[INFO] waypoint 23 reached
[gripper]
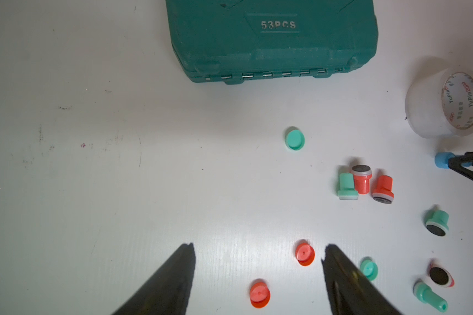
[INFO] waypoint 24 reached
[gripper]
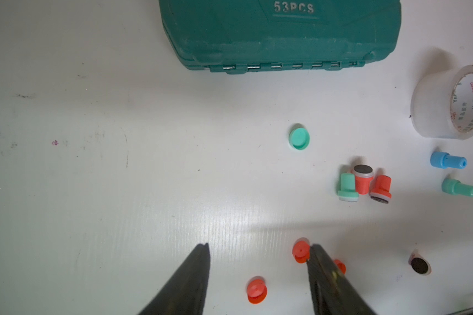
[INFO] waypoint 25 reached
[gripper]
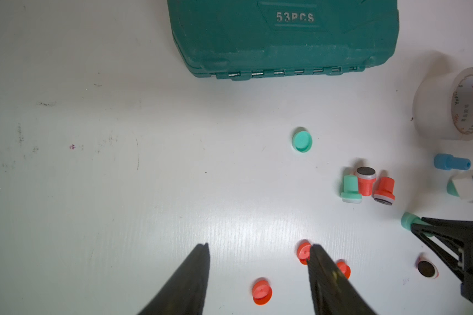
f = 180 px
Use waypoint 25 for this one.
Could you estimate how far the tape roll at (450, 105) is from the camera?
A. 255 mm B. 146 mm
A. 255 mm
